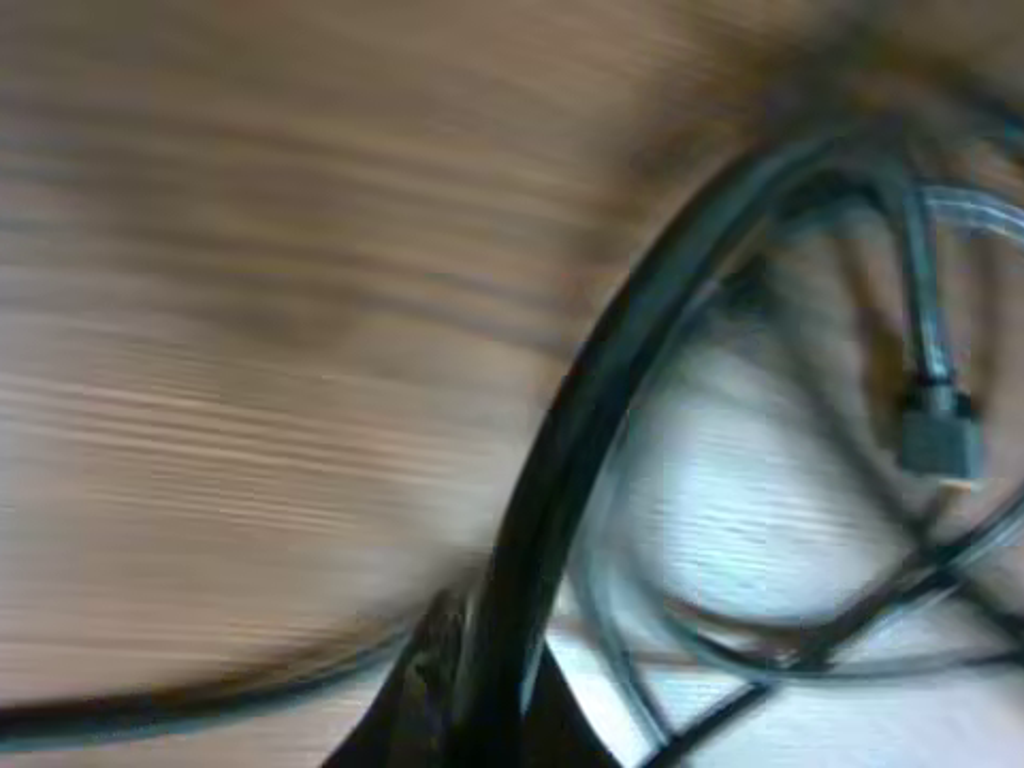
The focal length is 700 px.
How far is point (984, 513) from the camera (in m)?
0.174
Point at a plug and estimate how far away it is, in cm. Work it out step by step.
Position in the image: (941, 451)
Edge pixels: (938, 481), (947, 385)
Size in the image = √((947 - 938)² + (481 - 385)²) = 96 px
Physical size ≈ 2.2 cm
Distance from the camera = focal length × physical size / size in the image = 700 × 2.2 / 96 = 16.0 cm
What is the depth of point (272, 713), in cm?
14.6
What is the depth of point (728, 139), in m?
0.125
